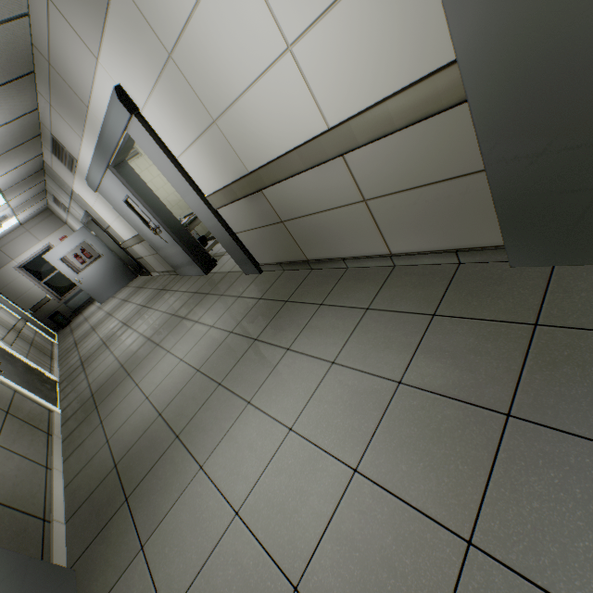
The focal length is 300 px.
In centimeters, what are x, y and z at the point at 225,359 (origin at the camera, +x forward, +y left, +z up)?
(281, 67, -60)

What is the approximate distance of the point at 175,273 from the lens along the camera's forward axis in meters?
6.74

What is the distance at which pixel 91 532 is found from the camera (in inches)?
82.7

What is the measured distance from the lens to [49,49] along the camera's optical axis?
308 centimetres

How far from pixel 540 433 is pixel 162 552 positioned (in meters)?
1.99

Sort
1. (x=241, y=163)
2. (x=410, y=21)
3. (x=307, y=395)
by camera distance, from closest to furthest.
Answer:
(x=410, y=21) < (x=307, y=395) < (x=241, y=163)

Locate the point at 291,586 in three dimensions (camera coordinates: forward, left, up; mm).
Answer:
(1213, 21, -1184)

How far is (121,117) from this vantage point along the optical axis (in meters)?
2.98

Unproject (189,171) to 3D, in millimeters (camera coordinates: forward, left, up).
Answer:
(3232, 1167, 1359)

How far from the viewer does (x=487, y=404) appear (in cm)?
130

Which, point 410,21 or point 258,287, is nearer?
point 410,21

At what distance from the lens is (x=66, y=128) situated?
4336 millimetres

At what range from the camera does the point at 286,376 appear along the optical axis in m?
2.16

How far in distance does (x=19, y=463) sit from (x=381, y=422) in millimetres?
3221

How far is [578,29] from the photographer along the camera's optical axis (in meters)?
0.99

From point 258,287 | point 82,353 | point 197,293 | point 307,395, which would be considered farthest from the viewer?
point 82,353

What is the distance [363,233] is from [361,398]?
51.3 inches

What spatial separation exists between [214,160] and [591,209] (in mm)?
2735

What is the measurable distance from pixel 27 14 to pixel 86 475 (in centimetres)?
434

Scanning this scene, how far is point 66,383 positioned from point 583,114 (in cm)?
699

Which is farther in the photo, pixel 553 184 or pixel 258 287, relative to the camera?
pixel 258 287

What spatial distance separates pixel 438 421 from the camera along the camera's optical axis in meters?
1.36
